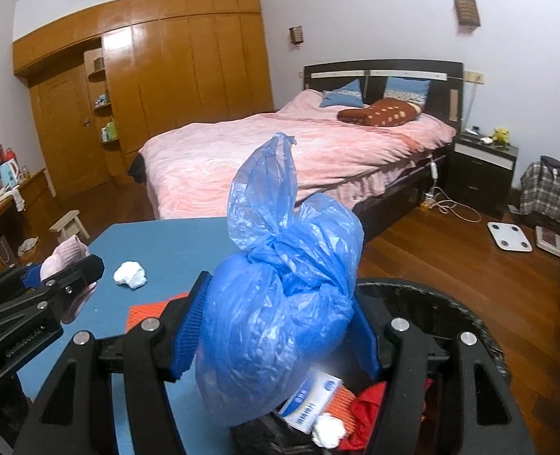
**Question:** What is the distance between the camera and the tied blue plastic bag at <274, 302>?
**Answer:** 0.094 metres

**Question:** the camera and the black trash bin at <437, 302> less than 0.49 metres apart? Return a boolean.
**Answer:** True

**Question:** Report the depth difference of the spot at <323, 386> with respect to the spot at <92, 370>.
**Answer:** 0.271 metres

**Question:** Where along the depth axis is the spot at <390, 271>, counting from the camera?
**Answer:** 1.051 metres

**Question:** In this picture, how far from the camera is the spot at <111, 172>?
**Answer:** 2.730 metres

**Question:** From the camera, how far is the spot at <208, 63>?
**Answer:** 2.655 metres

